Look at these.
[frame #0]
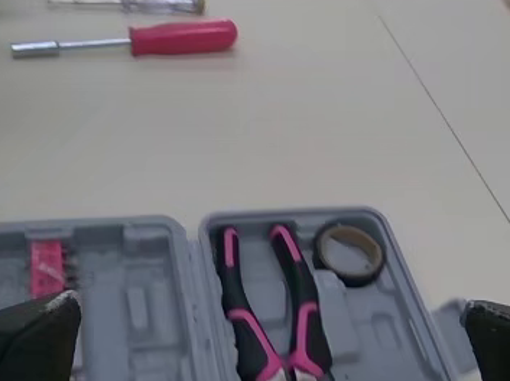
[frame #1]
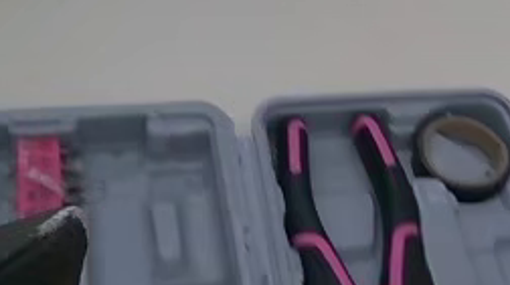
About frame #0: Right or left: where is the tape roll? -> right
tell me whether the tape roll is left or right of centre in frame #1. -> right
